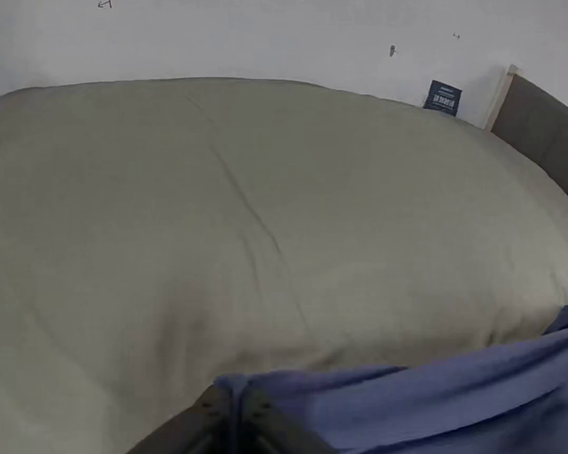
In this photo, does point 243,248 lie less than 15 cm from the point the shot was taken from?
Nope

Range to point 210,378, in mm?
Maybe 220 mm.

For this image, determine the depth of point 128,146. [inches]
Maybe 18.1 in.

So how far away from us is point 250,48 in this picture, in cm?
It's about 89.0 cm away.

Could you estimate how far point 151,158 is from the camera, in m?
Around 0.442 m.

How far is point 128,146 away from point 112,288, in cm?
Approximately 30.2 cm.

